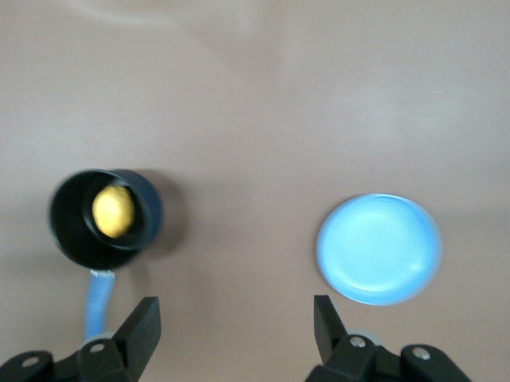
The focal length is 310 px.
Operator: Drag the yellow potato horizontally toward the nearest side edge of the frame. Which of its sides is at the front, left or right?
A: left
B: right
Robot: A
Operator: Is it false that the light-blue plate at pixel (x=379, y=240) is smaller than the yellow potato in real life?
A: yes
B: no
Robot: A
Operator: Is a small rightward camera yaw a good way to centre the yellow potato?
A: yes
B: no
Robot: B
